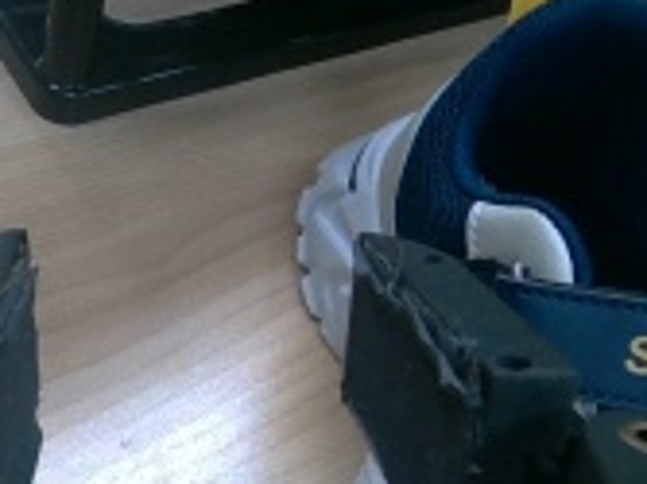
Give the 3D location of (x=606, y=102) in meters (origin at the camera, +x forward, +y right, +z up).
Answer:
(0.230, 0.067, 0.034)

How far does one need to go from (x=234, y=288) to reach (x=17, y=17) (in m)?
0.12

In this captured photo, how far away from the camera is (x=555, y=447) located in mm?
84

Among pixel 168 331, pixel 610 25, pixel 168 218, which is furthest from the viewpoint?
pixel 168 218

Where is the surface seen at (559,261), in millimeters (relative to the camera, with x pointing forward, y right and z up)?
(174, 44, -4)

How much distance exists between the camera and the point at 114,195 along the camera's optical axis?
265mm

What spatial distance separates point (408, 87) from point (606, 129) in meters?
0.13

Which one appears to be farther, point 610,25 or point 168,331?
point 168,331

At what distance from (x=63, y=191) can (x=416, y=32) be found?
6.98 inches

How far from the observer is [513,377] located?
0.08m

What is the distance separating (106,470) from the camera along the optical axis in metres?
0.21

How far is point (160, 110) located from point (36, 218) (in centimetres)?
6.9

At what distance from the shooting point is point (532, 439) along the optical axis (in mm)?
84

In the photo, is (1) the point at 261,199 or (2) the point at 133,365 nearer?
(2) the point at 133,365

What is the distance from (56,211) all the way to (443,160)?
4.63 inches

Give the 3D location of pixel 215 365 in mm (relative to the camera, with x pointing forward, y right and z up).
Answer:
(239, -31, -35)

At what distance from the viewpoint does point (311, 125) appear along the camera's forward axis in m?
0.32

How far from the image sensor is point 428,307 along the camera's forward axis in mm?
97

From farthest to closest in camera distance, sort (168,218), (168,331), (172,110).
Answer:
(172,110), (168,218), (168,331)

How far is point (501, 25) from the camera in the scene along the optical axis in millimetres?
399

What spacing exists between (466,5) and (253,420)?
0.735 feet

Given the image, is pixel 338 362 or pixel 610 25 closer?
pixel 610 25

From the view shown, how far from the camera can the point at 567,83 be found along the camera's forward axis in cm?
22.6
